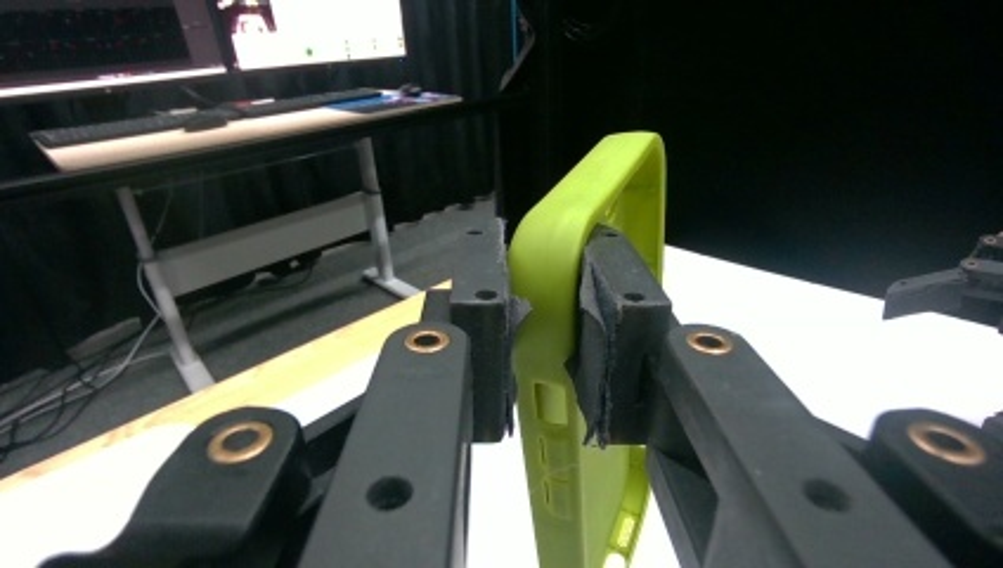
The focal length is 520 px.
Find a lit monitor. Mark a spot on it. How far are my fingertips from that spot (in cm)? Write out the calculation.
Where the fingertips would meet: at (546, 293), depth ≈ 11.2 cm
Lit monitor: at (320, 27), depth ≈ 160.8 cm
Ahead = object depth − fingertip depth = 160.8 − 11.2 = 149.6 cm
Right of the fingertips ≈ -57.7 cm
Down from the fingertips ≈ -81.3 cm
Distance = √(ahead² + right² + down²) = √(149.6² + (-57.7)² + (-81.3)²) = 179.8 cm
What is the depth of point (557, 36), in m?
1.412
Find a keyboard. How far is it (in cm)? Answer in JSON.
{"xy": [178, 117], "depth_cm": 133.5}
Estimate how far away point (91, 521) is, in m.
0.331
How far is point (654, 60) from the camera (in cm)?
126.3
